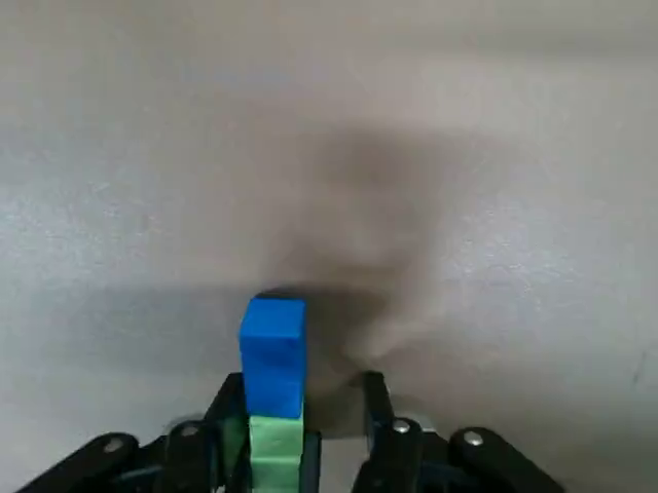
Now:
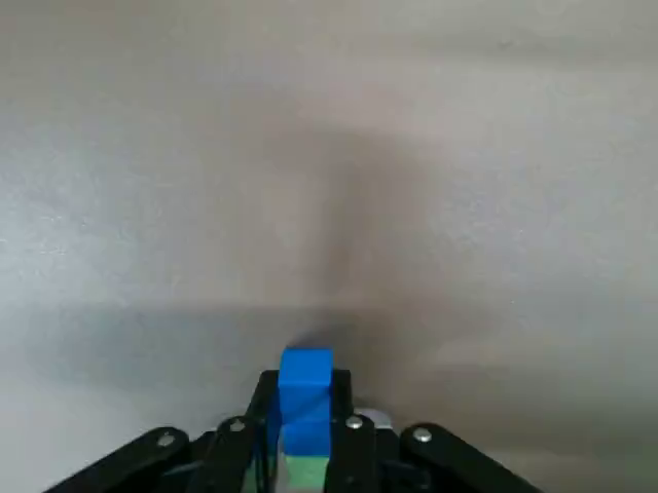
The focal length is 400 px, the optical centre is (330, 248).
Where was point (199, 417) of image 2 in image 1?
[189, 379]
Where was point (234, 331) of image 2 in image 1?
[221, 280]
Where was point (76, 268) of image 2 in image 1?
[39, 210]
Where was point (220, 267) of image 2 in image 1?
[200, 205]
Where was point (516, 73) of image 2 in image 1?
out of view
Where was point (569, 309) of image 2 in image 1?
[607, 247]
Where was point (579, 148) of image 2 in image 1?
[630, 38]
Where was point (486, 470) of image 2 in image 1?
on the gripper
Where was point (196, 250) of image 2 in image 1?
[172, 184]
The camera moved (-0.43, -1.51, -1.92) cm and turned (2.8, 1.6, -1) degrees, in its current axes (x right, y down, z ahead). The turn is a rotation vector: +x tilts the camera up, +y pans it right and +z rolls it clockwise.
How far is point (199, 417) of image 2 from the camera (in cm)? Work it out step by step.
Match in image 1: (189, 379)
Lens distortion: small
Corrected for the turn = (189, 379) rotated by (-2.8, -1.6, 1) degrees = (171, 400)
Shift in x = 171 - 199 = -28 px
Pixels from centre = 171 - 330 = -159 px
Depth = (focal length * move right - pixels from centre * move ahead) / shift = (400 * (-0.43) - (-159) * (-1.92)) / (-28) = (-172 - 305.28) / (-28) = -477.28 / (-28) = 17.0 cm
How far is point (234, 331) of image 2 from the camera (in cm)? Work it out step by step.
Match in image 1: (221, 280)
Lens distortion: small
Corrected for the turn = (221, 280) rotated by (-2.8, -1.6, 1) degrees = (208, 298)
Shift in y = 298 - 331 = -33 px
Pixels from centre = 298 - 248 = 50 px
Depth = (focal length * move down - pixels from centre * move ahead) / shift = (400 * (-1.51) - 50 * (-1.92)) / (-33) = (-604 - (-96)) / (-33) = -508 / (-33) = 15.4 cm
